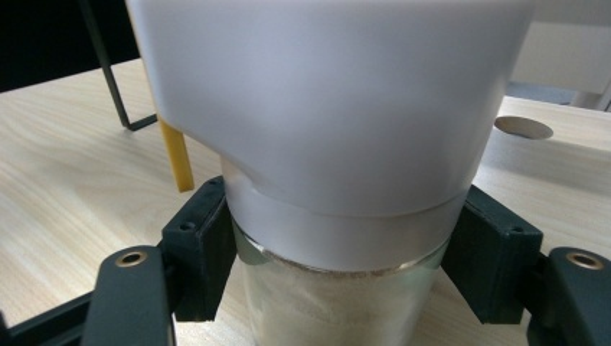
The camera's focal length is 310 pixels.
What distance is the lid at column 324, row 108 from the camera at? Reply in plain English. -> 0.045 m.
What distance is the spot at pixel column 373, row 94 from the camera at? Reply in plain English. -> 0.044 m.
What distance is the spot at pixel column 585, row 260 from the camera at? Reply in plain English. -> 0.065 m.
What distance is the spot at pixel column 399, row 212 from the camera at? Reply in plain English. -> 0.058 m.
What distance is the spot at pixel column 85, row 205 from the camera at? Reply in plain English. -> 0.263 m.
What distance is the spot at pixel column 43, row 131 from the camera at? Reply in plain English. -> 0.369 m.
